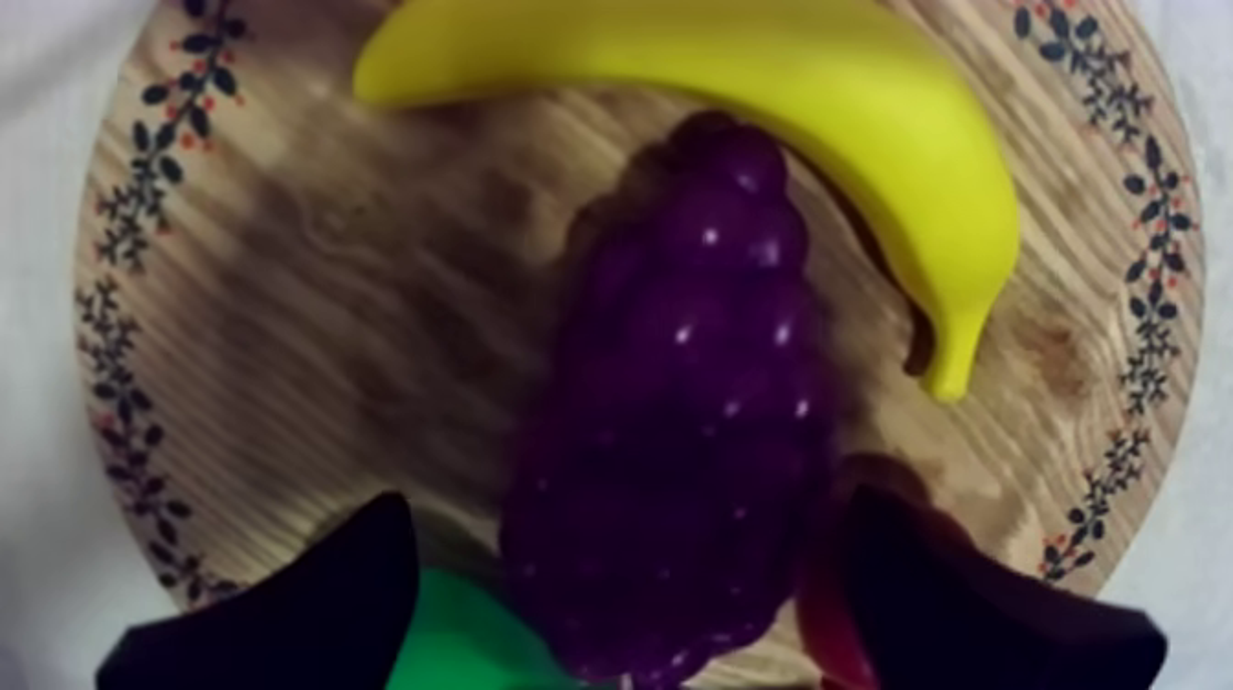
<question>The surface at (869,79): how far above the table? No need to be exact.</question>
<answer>39 millimetres.</answer>
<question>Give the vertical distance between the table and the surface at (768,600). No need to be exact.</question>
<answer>54 millimetres.</answer>
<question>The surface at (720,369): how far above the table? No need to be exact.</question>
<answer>46 millimetres.</answer>
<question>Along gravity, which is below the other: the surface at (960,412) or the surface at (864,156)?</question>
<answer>The surface at (960,412).</answer>
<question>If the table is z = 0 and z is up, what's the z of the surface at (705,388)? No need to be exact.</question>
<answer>48 millimetres.</answer>
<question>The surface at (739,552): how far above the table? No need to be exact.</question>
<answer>55 millimetres.</answer>
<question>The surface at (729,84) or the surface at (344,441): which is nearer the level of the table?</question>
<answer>The surface at (344,441).</answer>
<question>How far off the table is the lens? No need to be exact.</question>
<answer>162 millimetres.</answer>
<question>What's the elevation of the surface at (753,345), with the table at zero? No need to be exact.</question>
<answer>44 millimetres.</answer>
